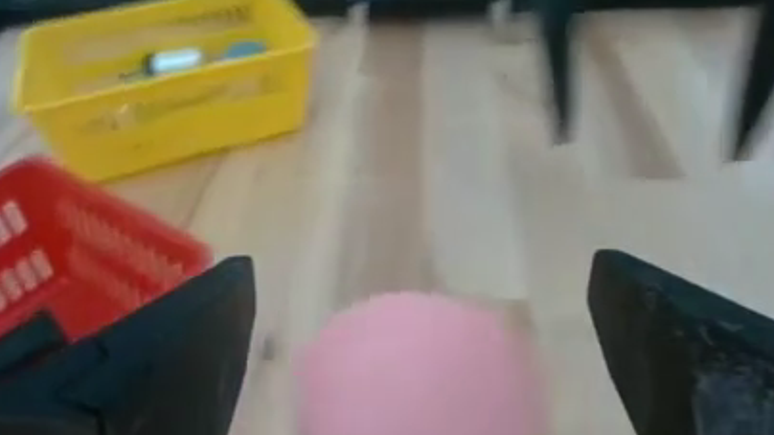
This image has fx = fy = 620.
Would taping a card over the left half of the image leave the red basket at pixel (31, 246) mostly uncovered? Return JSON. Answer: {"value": "no"}
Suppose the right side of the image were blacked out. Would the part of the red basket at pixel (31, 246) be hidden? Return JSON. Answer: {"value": "no"}
